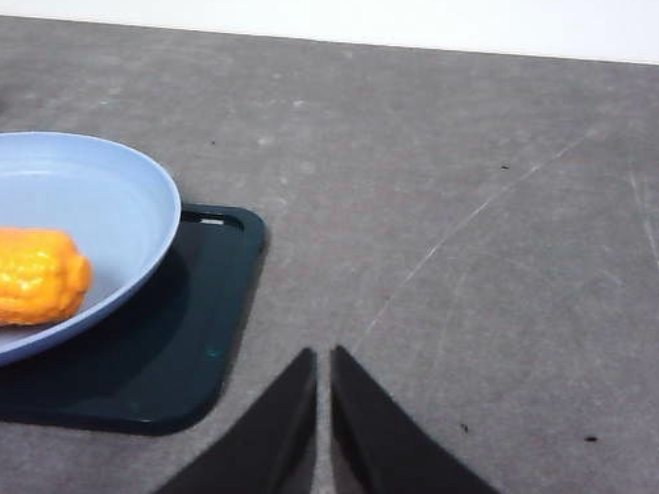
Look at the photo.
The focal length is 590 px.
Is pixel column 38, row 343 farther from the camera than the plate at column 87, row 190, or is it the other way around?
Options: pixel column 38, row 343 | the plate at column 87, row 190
the plate at column 87, row 190
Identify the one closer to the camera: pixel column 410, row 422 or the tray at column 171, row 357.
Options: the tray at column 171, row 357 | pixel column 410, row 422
pixel column 410, row 422
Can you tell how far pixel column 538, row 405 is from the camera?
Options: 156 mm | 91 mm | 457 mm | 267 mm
267 mm
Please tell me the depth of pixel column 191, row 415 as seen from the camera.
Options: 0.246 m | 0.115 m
0.246 m
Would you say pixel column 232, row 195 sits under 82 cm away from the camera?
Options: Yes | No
Yes
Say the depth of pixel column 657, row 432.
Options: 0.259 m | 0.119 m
0.259 m
